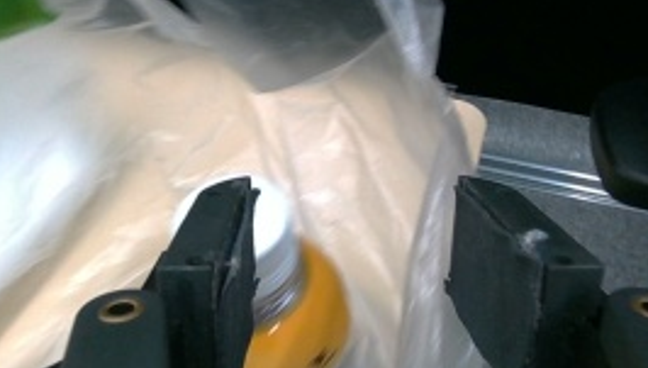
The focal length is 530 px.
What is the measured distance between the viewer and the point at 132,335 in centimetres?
6.3

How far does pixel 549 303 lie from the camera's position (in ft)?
0.243

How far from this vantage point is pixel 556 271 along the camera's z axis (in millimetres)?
73

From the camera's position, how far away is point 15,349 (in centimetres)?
28.1

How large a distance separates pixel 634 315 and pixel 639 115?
0.785ft

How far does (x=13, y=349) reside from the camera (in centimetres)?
28.1

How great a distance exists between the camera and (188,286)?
74 mm

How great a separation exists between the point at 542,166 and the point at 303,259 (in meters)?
1.159

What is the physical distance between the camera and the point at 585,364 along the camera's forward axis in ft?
0.244

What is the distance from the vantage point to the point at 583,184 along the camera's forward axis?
116.7 centimetres

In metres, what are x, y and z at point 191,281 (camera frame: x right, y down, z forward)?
(-0.019, 0.014, 0.074)

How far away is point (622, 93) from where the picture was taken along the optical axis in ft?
0.915

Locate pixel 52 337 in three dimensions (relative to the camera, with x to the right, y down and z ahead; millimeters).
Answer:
(-147, 83, 282)

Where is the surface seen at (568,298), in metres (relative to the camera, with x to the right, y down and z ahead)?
(0.034, 0.016, 0.074)
